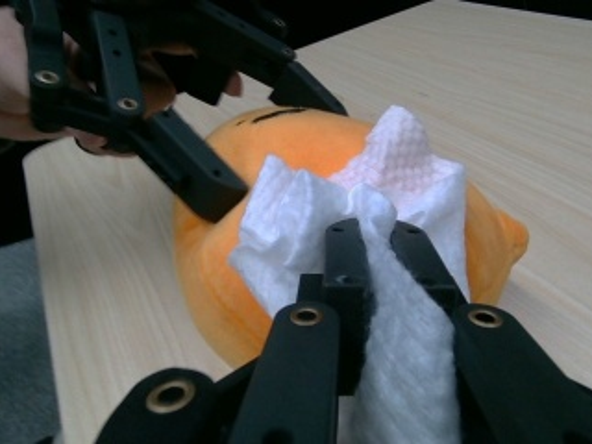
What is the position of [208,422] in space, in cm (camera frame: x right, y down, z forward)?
(-1.2, 2.7, 5.5)

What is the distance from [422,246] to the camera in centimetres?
8.8

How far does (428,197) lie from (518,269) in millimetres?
128

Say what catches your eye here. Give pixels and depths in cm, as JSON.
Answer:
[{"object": "crumpled white tissue", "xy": [376, 208], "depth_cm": 9.8}]

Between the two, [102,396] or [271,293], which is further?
[102,396]

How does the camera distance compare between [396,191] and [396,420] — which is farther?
[396,191]

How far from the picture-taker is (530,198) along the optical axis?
0.242m

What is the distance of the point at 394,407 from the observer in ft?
0.202

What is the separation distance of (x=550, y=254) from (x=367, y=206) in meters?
0.163

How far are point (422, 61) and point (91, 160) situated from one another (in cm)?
35.5

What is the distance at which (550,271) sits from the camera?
0.653 feet

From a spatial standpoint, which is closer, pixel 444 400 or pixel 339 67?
pixel 444 400

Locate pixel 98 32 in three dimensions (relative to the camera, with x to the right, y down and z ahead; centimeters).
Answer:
(-6.9, -6.7, 14.8)

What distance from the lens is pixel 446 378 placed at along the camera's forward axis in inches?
2.43

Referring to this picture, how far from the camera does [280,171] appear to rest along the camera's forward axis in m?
0.120

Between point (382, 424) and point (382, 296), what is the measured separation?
2.2 cm

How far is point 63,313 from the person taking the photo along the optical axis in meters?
0.250

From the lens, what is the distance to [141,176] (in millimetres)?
356
